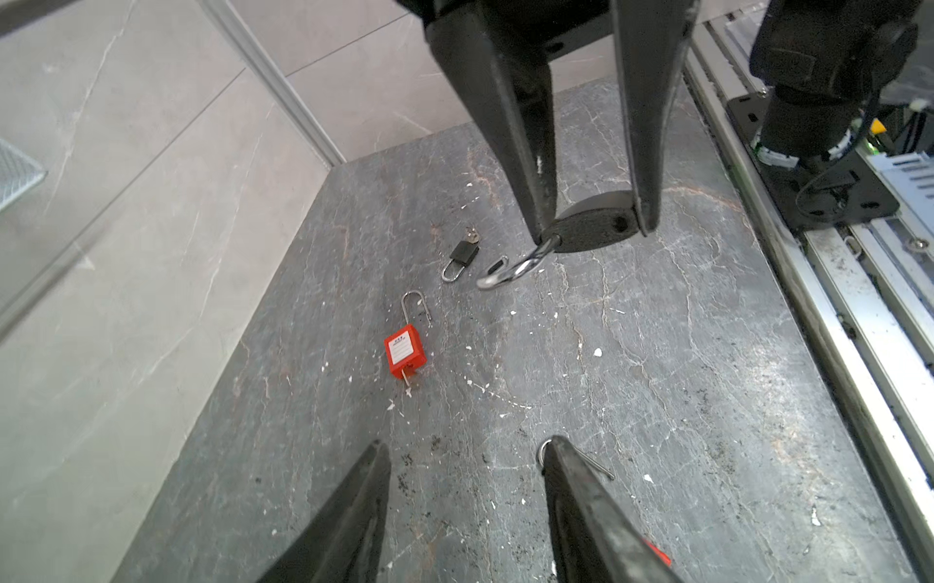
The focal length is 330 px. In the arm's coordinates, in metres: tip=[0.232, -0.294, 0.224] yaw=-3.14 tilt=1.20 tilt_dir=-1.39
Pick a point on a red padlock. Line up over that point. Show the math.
Red padlock: pixel (404, 350)
Spot straight below the gripper: (581, 528)
Error right in the image ≈ -0.157 m
Error up in the image ≈ 0.158 m
Image right, in the arm's axes = (cos(yaw), sin(yaw)) = (cos(-3.14), sin(-3.14)) = (-1.000, -0.002)
Image up, in the arm's axes = (-sin(yaw), cos(yaw)) = (0.002, -1.000)
Move = error right * image right + error up * image up = -0.157 * (-1.000, -0.002) + 0.158 * (0.002, -1.000) = (0.157, -0.158) m
Target = tip + move = (0.232, -0.294) + (0.157, -0.158) = (0.389, -0.452) m
Length of the move = sqrt(0.157^2 + (-0.158)^2) = 0.223 m
Lined up to begin with (within 0.02 m)? 0.223 >= 0.02, so no
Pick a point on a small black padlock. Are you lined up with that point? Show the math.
Small black padlock: pixel (461, 254)
Spot straight below the gripper: (581, 528)
Error right in the image ≈ -0.089 m
Error up in the image ≈ 0.280 m
Image right, in the arm's axes = (cos(yaw), sin(yaw)) = (cos(-3.14), sin(-3.14)) = (-1.000, -0.002)
Image up, in the arm's axes = (-sin(yaw), cos(yaw)) = (0.002, -1.000)
Move = error right * image right + error up * image up = -0.089 * (-1.000, -0.002) + 0.280 * (0.002, -1.000) = (0.090, -0.280) m
Target = tip + move = (0.232, -0.294) + (0.090, -0.280) = (0.322, -0.574) m
Length of the move = sqrt(0.090^2 + (-0.280)^2) = 0.294 m
Lined up (within 0.02 m)? 0.294 >= 0.02, so no
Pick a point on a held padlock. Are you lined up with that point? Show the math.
Held padlock: pixel (591, 227)
Spot straight below the gripper: (581, 528)
Error right in the image ≈ 0.052 m
Error up in the image ≈ 0.062 m
Image right, in the arm's axes = (cos(yaw), sin(yaw)) = (cos(-3.14), sin(-3.14)) = (-1.000, -0.002)
Image up, in the arm's axes = (-sin(yaw), cos(yaw)) = (0.002, -1.000)
Move = error right * image right + error up * image up = 0.052 * (-1.000, -0.002) + 0.062 * (0.002, -1.000) = (-0.052, -0.062) m
Target = tip + move = (0.232, -0.294) + (-0.052, -0.062) = (0.180, -0.356) m
Length of the move = sqrt((-0.052)^2 + (-0.062)^2) = 0.081 m
Lined up (within 0.02 m)? 0.081 >= 0.02, so no
